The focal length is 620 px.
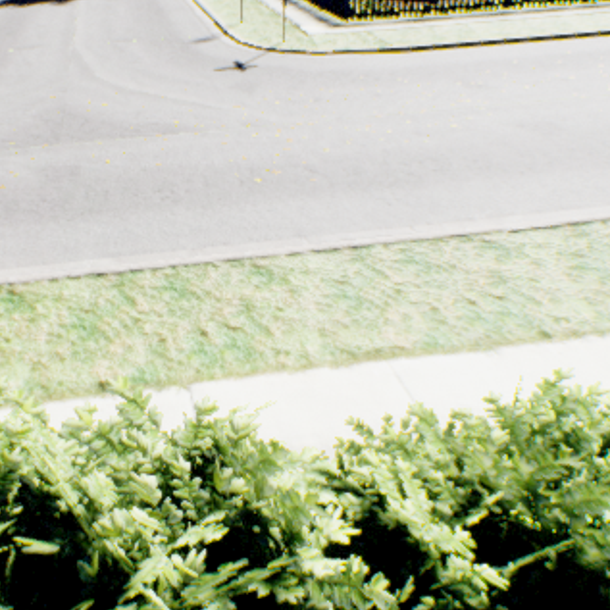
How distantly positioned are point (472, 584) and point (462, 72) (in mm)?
12755

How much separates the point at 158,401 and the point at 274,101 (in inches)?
336

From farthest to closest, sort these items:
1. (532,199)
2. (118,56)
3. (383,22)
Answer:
1. (383,22)
2. (118,56)
3. (532,199)

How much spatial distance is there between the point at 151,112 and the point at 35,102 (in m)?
2.67

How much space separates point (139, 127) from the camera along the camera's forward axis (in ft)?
35.0

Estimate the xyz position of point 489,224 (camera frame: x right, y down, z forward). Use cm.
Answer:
(219, -103, 819)

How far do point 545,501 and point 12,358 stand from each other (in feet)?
14.0

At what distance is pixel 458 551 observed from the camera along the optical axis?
10.8 ft

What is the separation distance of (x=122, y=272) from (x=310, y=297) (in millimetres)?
2082

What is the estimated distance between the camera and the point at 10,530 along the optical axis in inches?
116

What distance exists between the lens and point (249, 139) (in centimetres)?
1031

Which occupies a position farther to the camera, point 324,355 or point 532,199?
point 532,199

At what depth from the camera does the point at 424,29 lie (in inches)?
673

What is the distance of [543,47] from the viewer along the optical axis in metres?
15.9

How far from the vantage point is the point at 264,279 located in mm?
6639

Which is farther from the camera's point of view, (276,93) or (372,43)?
(372,43)

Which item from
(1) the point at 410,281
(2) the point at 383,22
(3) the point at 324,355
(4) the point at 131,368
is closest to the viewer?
(4) the point at 131,368

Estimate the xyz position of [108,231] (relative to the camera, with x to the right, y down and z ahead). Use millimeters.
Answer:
(-2525, -936, 7538)

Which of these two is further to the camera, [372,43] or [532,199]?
[372,43]

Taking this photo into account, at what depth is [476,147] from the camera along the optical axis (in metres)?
10.3

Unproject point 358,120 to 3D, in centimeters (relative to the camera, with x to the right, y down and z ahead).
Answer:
(89, -332, 1122)

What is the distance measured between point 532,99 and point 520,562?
10.9m

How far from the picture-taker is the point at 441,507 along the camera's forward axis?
11.6 feet
